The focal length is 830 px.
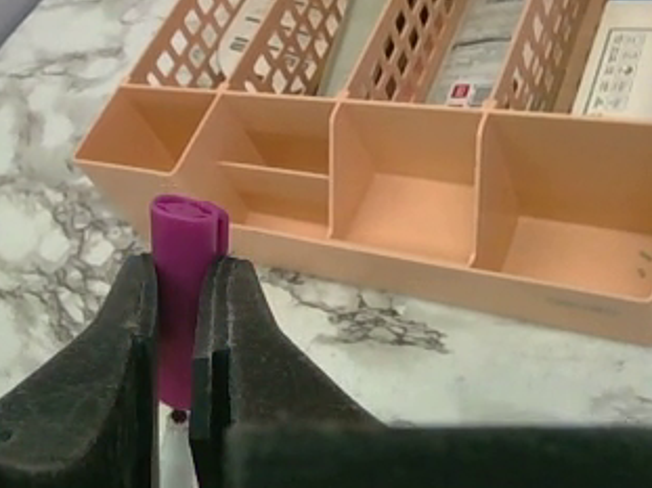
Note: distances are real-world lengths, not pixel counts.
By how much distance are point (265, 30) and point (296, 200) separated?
11.0cm

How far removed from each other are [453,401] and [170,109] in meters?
0.24

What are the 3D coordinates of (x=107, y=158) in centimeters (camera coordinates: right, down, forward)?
(-13.8, -5.4, 50.9)

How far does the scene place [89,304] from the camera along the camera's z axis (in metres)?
0.54

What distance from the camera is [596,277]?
43.2 cm

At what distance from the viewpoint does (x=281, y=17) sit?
51.6cm

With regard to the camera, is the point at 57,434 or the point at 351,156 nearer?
the point at 57,434

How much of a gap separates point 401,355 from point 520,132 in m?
0.13

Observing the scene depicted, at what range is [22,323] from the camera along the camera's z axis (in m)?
0.55

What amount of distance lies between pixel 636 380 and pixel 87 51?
0.53 metres

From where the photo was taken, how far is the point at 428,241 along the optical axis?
1.483 ft

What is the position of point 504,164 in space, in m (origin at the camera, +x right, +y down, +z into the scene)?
(0.089, -0.041, 0.428)

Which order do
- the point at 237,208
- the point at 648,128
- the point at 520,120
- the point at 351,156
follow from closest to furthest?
the point at 648,128 → the point at 520,120 → the point at 351,156 → the point at 237,208

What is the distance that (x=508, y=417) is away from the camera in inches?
16.13

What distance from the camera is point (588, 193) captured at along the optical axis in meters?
0.42

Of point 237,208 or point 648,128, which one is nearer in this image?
point 648,128

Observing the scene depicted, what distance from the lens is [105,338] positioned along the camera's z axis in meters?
0.10

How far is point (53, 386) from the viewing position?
8.6 centimetres

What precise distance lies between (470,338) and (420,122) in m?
0.11

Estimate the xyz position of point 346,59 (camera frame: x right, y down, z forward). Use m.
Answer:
(0.013, -0.118, 0.526)

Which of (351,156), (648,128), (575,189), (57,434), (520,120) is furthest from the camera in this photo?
(351,156)

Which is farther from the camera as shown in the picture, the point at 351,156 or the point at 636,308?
the point at 351,156

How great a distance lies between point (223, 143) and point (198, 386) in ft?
1.32
